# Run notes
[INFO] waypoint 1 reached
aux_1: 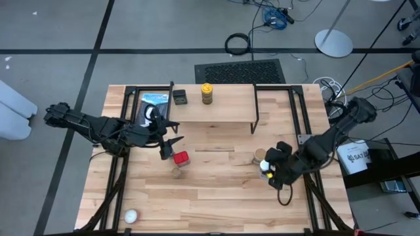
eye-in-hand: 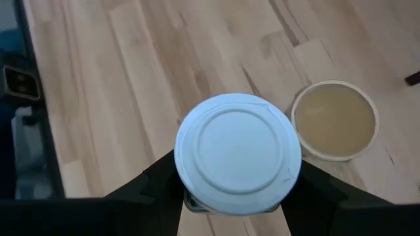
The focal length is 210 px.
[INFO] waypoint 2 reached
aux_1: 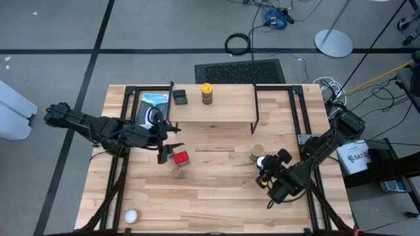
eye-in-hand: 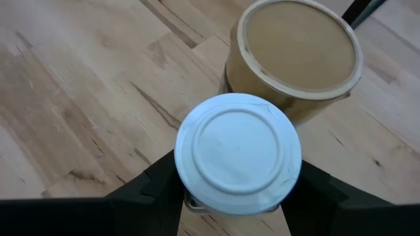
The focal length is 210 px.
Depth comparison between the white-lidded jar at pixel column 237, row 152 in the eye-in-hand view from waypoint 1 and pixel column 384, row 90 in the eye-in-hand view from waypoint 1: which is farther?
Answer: pixel column 384, row 90 in the eye-in-hand view from waypoint 1
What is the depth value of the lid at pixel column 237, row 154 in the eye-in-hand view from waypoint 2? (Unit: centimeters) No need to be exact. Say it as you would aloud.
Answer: seven centimetres
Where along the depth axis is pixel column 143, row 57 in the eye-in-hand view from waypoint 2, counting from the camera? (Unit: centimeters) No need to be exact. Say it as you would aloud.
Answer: twenty-one centimetres
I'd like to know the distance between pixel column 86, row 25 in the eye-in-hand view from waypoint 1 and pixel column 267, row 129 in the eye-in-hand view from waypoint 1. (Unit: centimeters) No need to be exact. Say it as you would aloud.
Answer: thirty-seven centimetres
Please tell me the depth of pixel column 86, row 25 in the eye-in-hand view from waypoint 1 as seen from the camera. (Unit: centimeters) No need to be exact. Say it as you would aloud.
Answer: thirty-four centimetres
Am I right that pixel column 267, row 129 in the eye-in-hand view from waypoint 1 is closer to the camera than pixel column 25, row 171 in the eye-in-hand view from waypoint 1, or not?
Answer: yes
